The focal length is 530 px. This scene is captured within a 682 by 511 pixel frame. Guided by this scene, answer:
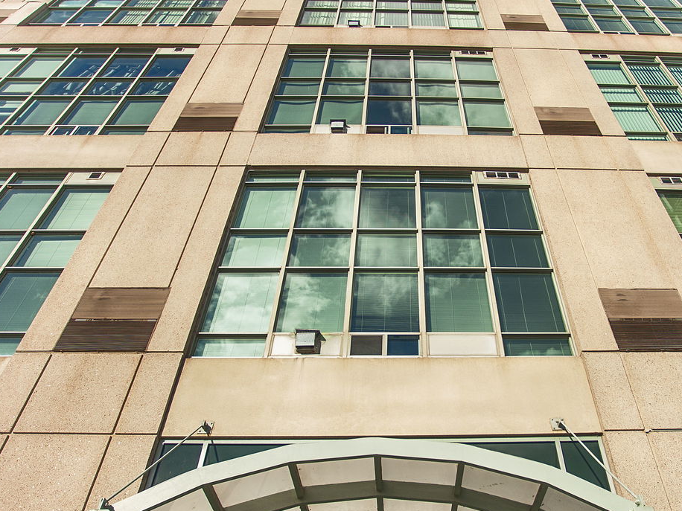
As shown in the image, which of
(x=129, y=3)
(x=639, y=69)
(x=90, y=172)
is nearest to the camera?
(x=90, y=172)

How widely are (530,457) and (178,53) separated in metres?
16.3

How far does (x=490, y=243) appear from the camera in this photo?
11.3m

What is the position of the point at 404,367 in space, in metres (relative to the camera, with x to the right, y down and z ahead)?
(1.14, 1.98, 9.03)

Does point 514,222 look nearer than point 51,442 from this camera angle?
No

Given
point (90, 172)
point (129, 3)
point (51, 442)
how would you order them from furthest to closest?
point (129, 3), point (90, 172), point (51, 442)

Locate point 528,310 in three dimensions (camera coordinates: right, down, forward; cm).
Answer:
(371, 109, 991)

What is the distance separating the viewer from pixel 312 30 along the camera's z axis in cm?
1852

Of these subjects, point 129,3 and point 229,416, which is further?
point 129,3

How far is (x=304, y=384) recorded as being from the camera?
29.6 ft

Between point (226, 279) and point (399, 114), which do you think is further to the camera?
point (399, 114)

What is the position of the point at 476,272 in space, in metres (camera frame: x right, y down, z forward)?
(2.87, 0.37, 10.80)

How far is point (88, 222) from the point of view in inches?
511

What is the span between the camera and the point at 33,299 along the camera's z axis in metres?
11.5

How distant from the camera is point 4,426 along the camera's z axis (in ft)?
29.3

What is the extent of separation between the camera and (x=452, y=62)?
17.2 metres

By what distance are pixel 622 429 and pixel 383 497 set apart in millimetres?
4038

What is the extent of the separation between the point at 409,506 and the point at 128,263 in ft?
24.2

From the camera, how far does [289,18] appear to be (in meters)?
19.2

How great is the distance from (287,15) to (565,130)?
10.7 meters

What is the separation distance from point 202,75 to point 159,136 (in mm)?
3117

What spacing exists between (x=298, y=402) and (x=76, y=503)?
3.38 meters

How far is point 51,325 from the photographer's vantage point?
1042cm
